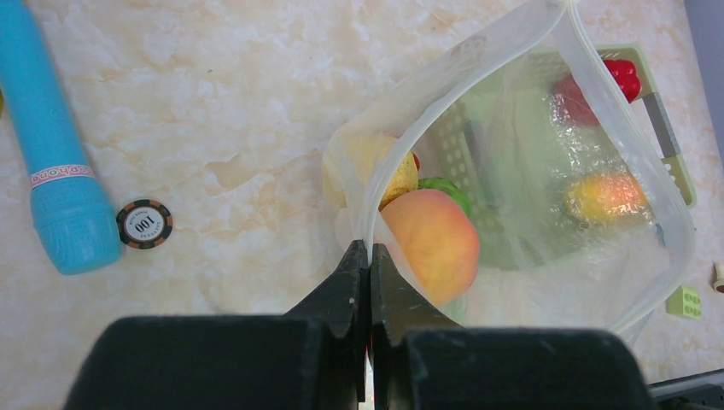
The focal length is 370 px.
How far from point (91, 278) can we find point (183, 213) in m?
0.079

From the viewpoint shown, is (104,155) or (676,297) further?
(676,297)

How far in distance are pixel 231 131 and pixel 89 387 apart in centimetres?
32.7

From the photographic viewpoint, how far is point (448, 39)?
1.469 feet

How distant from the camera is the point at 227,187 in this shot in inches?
12.62

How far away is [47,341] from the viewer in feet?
0.840

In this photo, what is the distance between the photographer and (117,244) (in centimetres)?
26.1

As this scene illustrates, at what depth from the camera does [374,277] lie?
0.107 m

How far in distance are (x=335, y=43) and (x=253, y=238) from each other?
0.222 m

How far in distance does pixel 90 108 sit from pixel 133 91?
0.034 m

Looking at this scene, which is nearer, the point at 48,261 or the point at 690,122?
the point at 48,261

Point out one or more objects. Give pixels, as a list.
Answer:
- zipper (584, 49)

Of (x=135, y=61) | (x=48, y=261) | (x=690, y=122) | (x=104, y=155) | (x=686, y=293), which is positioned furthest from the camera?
(x=690, y=122)

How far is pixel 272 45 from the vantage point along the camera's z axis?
361 millimetres

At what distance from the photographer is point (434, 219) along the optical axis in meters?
0.216

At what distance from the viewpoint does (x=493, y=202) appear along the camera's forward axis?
0.318 m

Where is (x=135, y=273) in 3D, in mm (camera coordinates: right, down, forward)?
(-180, 53, 283)

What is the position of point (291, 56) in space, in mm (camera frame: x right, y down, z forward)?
(-76, -148, 367)
